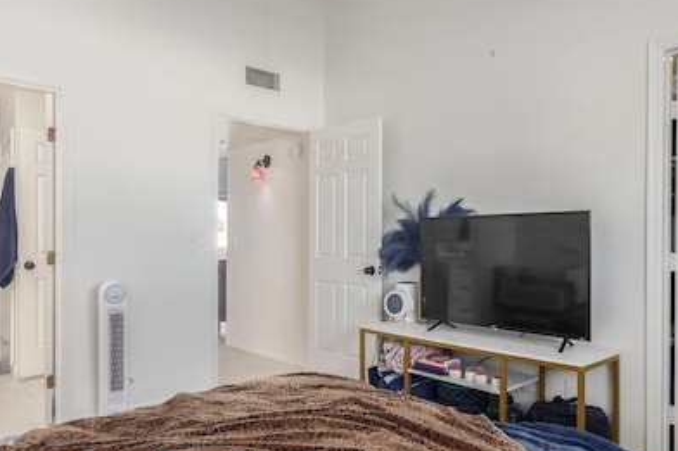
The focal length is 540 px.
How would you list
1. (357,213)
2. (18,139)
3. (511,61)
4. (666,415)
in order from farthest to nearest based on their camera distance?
1. (18,139)
2. (357,213)
3. (511,61)
4. (666,415)

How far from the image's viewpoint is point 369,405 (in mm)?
1626

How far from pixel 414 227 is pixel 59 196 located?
87.0 inches

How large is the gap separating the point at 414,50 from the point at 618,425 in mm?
2743

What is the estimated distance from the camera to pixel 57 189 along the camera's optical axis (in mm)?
3482

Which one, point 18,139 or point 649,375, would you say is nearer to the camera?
point 649,375

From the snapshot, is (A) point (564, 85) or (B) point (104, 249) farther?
(B) point (104, 249)

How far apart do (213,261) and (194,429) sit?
2557 millimetres

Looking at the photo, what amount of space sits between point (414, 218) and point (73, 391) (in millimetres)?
2395

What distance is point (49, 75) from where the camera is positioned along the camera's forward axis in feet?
11.3

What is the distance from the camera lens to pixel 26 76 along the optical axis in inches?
133

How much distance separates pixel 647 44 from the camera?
262cm

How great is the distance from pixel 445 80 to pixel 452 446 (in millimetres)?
2752

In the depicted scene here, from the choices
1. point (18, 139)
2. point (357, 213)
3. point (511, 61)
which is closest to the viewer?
point (511, 61)

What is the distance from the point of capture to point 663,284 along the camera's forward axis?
2545 mm

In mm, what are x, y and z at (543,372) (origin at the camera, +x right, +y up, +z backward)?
(1163, -831, -2955)

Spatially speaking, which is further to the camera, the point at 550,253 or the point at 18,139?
the point at 18,139

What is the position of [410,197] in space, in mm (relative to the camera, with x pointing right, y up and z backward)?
(521, 196, -3828)

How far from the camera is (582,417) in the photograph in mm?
2442

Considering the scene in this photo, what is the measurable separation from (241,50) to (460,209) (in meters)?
2.07

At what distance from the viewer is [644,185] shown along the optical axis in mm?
2606

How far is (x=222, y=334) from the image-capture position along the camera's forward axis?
6356mm

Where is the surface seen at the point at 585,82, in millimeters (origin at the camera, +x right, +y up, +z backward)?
(1361, 791, -2873)
